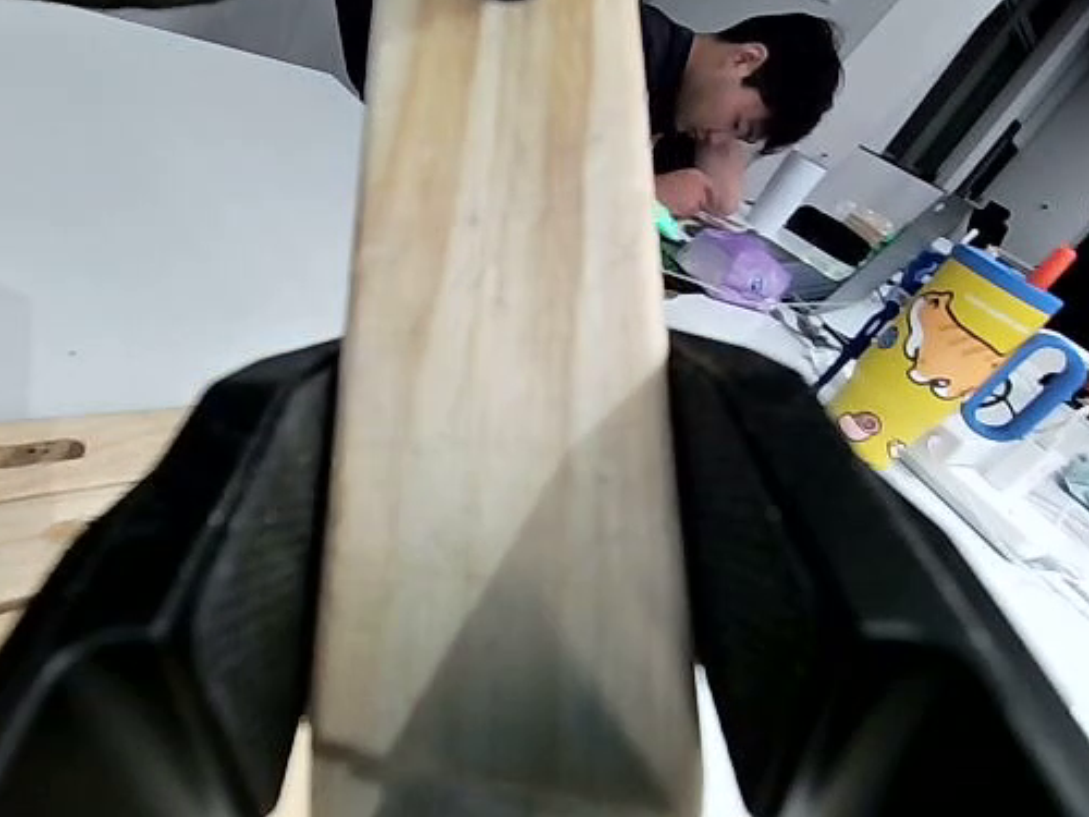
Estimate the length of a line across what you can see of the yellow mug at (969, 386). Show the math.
Actual size ≈ 13.8 cm
Edges: (893, 320), (1024, 435)
Size in the image = √((1024 - 893)² + (435 - 320)²) = 174 px
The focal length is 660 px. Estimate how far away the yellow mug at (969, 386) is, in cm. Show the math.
Depth = focal length · actual size / size in the image = 660 · 13.8 / 174 = 52.3 cm
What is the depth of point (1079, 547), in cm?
67.9
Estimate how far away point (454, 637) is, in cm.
6.9
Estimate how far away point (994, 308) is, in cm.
51.0
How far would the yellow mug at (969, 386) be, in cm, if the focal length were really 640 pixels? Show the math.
Depth = focal length · actual size / size in the image = 640 · 13.8 / 174 = 50.8 cm
